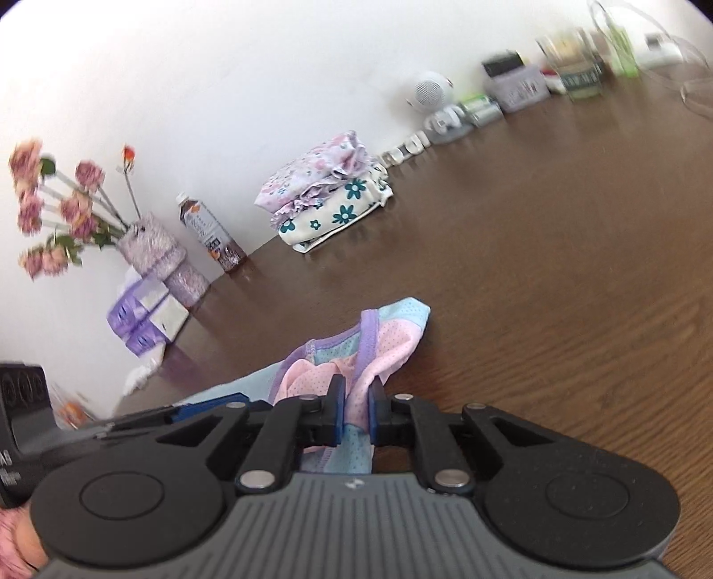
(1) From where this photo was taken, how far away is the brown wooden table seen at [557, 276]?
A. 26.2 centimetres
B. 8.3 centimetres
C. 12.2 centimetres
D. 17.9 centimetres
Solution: D
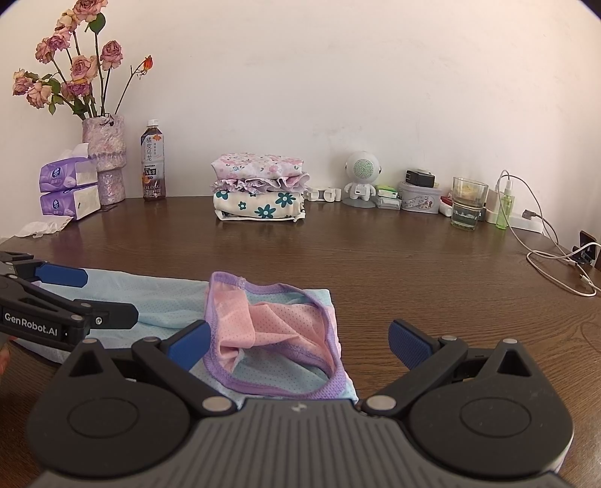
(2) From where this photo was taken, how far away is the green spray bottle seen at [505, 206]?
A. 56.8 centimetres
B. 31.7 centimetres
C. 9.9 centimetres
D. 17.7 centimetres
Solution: A
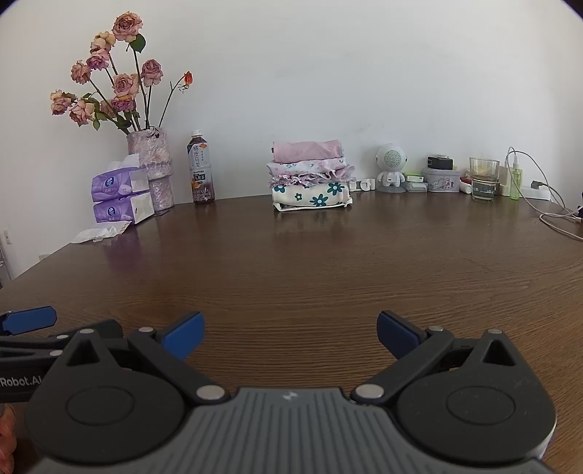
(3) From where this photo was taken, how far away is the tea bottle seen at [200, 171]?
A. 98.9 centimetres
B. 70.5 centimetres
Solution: B
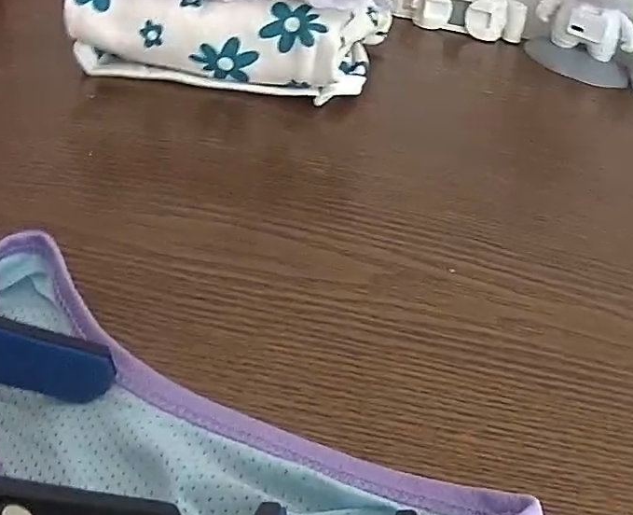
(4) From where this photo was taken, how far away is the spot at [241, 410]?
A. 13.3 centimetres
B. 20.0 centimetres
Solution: B
